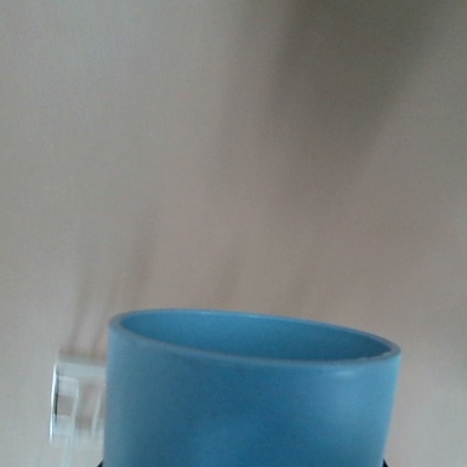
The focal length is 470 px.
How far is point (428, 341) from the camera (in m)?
0.56
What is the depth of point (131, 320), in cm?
13.0
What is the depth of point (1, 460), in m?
0.61
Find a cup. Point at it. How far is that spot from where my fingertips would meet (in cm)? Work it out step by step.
Where the fingertips would meet: pixel (246, 466), depth ≈ 16.4 cm
Cup: pixel (249, 422), depth ≈ 9.2 cm
Forward = object depth - fingertip depth = 9.2 - 16.4 = -7.2 cm
Right of the fingertips ≈ 0.5 cm
Down from the fingertips ≈ -3.6 cm
Distance = sqrt(forward^2 + right^2 + down^2) = sqrt((-7.2)^2 + 0.5^2 + (-3.6)^2) = 8.1 cm
